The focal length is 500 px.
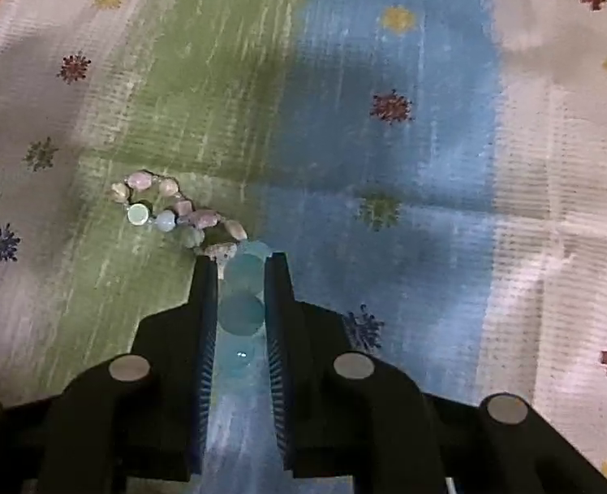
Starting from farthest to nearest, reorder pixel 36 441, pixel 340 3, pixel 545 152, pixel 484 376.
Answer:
pixel 340 3 > pixel 545 152 > pixel 484 376 > pixel 36 441

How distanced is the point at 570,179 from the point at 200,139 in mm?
203

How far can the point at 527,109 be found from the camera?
25.4 centimetres

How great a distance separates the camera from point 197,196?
24.6 centimetres

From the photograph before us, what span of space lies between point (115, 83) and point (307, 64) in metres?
0.114

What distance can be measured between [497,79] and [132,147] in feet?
0.689

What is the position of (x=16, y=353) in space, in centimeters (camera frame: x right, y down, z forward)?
(-14.3, 6.1, 22.2)

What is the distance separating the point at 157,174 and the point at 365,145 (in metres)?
0.109

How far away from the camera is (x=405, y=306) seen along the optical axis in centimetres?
23.0

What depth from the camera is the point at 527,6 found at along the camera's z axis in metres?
0.276

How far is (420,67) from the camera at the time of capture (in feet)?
0.863

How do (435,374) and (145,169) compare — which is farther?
(145,169)

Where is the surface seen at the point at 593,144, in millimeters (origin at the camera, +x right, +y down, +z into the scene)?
(168, -50, 247)

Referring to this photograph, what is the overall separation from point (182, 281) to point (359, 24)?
17.8 cm

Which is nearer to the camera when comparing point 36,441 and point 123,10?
point 36,441

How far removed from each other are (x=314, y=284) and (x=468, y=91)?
5.34 inches

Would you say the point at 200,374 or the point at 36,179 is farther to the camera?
the point at 36,179

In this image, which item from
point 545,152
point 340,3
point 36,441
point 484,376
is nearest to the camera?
point 36,441

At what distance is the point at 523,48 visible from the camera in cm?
26.5

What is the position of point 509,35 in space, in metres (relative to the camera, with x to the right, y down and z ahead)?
(0.131, -0.123, 0.268)

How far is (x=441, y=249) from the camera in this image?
236 mm

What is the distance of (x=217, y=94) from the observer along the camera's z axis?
0.863 ft

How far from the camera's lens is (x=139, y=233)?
0.792 feet
